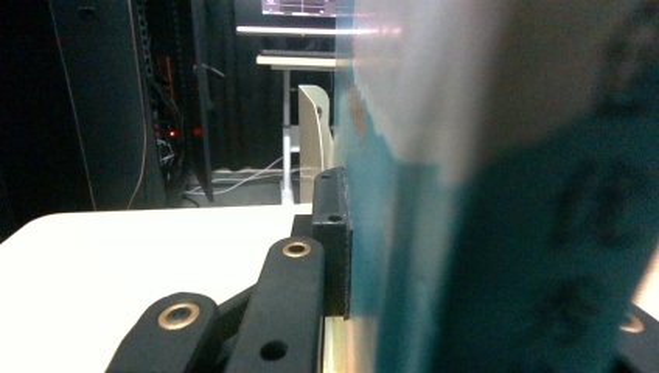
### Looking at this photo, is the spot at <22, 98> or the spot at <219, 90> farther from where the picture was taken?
For the spot at <22, 98> versus the spot at <219, 90>, the deeper object is the spot at <219, 90>.

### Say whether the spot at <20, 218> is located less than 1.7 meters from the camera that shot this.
yes

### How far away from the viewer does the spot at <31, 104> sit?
The spot at <31, 104> appears at a camera distance of 1.13 meters.

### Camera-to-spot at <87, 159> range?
The estimated depth of the spot at <87, 159> from the camera is 1.21 meters.

